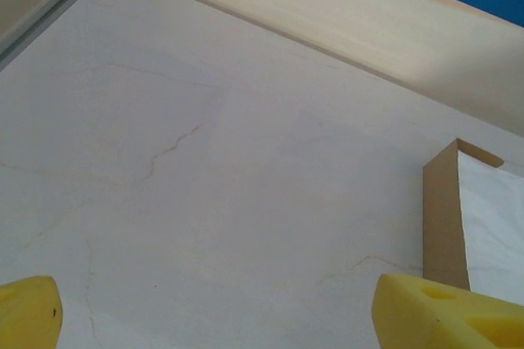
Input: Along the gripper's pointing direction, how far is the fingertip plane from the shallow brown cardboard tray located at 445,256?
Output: about 21.7 centimeters
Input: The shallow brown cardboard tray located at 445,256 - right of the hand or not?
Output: yes
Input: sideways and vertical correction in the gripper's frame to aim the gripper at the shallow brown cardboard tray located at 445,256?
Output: 21.2 centimeters to the right, 17.6 centimeters down
